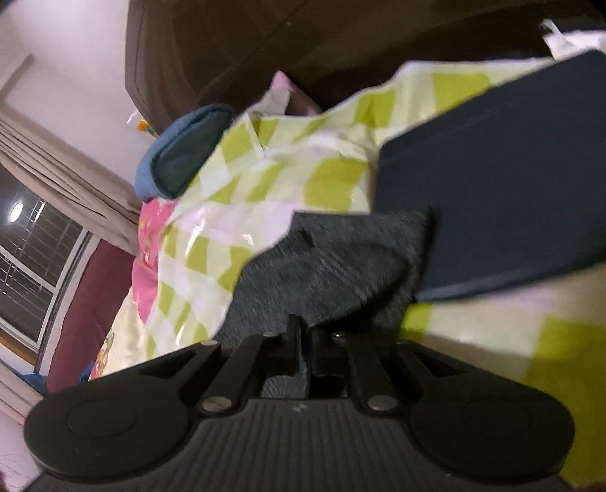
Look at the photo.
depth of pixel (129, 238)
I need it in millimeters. 1791 mm
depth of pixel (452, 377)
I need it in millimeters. 62 mm
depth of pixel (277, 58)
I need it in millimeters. 398 mm
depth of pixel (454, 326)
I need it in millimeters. 118 mm
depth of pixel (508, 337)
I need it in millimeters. 94 mm
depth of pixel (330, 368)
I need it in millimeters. 90 mm
